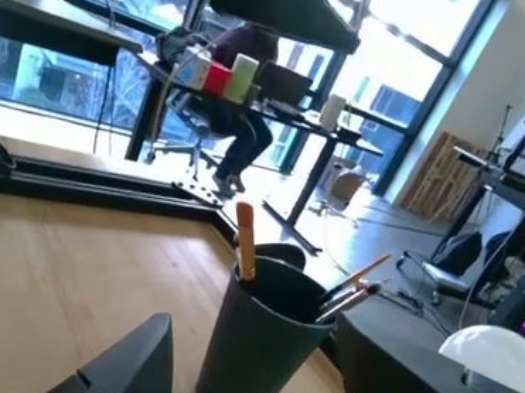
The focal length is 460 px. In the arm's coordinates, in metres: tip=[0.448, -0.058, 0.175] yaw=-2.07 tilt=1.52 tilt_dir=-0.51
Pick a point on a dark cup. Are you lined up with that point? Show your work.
Dark cup: pixel (265, 337)
Spot straight below the gripper: below the image
Offset right in the image ≈ 0.051 m
Offset up in the image ≈ 0.154 m
Image right, in the arm's axes = (cos(yaw), sin(yaw)) = (cos(-2.07), sin(-2.07)) = (-0.479, -0.878)
Image up, in the arm's axes = (-sin(yaw), cos(yaw)) = (0.878, -0.479)
Move = offset right * image right + offset up * image up = 0.051 * (-0.479, -0.878) + 0.154 * (0.878, -0.479) = (0.111, -0.119) m
Goal = tip + move = (0.448, -0.058) + (0.111, -0.119) = (0.559, -0.177) m
Distance to move = sqrt(0.111^2 + (-0.119)^2) = 0.163 m
Lined up (within 0.02 m)? 0.163 >= 0.02, so no
